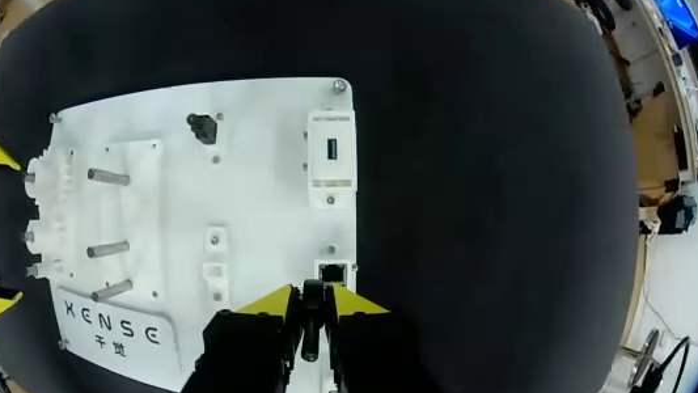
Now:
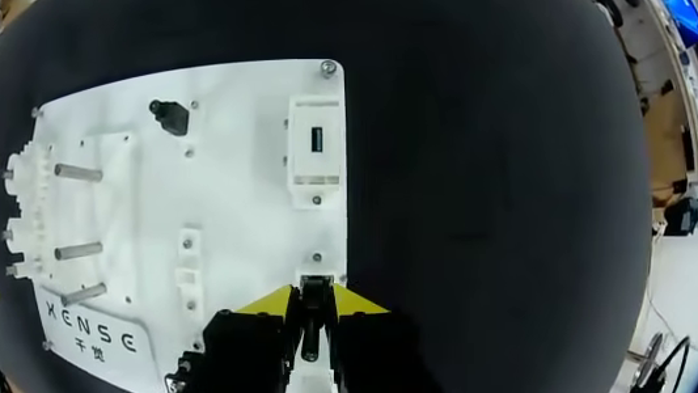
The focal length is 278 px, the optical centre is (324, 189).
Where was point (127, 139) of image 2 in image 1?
[155, 146]
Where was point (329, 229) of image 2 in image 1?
[341, 225]
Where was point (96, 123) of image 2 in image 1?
[121, 131]
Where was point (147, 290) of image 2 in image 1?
[173, 285]
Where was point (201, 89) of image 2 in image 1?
[224, 102]
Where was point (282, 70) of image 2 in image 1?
[298, 86]
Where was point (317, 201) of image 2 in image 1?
[331, 201]
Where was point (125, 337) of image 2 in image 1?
[148, 330]
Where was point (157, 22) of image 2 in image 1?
[177, 37]
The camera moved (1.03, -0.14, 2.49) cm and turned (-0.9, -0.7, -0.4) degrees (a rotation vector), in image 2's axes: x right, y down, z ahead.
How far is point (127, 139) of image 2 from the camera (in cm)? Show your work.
Match in image 1: (155, 146)
Lens distortion: too large to triangulate
Estimated depth: about 14.9 cm
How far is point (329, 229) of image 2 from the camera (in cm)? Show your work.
Match in image 1: (341, 225)
Lens distortion: small
Without the rotation = (341, 225) rotated by (0.9, 0.7, 0.4) degrees = (344, 221)
Parallax in x = 344 - 329 = 15 px
Pixels from centre = 344 - 324 = 20 px
Depth = (focal length * move right - pixels from centre * move ahead) / parallax = (278 * 1.03 - 20 * 2.49) / 15 = (286.34 - 49.8) / 15 = 236.54 / 15 = 15.8 cm
